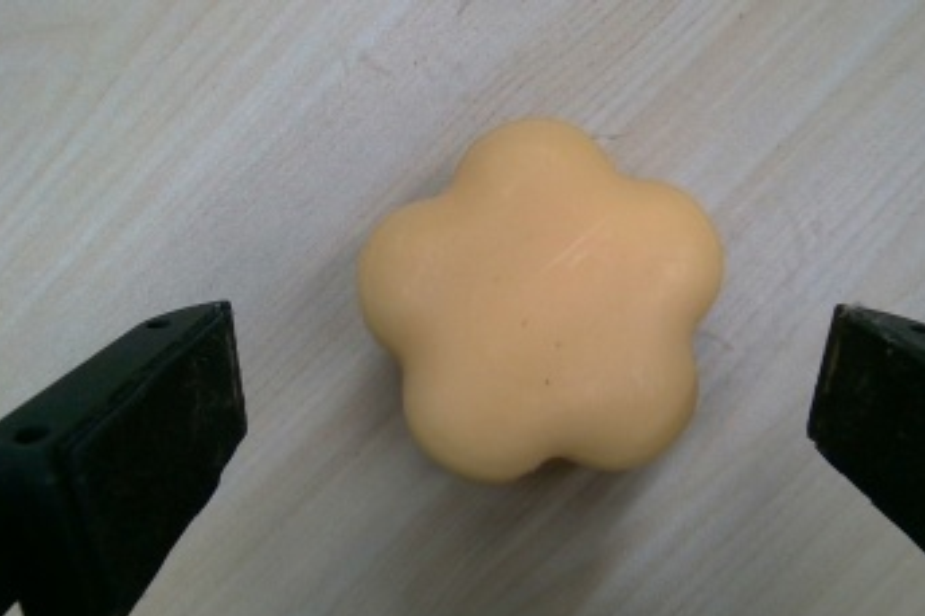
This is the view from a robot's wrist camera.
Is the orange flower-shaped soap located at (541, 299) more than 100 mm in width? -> no
